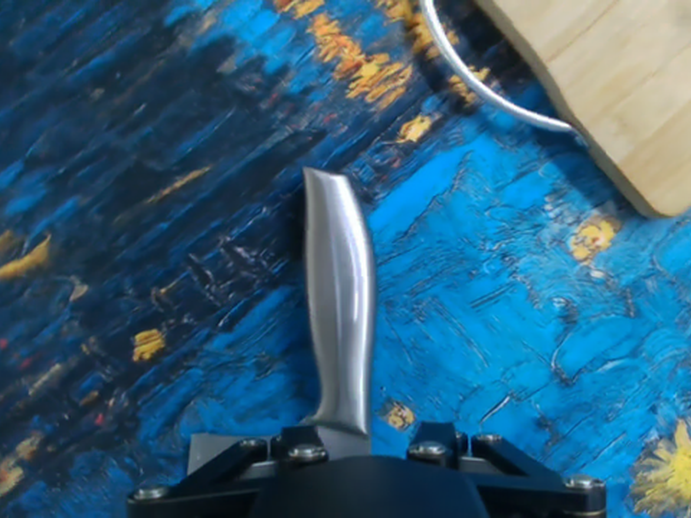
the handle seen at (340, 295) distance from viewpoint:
28.5 centimetres
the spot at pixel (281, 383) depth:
30.1 centimetres
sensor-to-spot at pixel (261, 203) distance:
30.1 centimetres
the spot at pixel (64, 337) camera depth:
29.9 centimetres
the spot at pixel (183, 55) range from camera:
30.1 centimetres
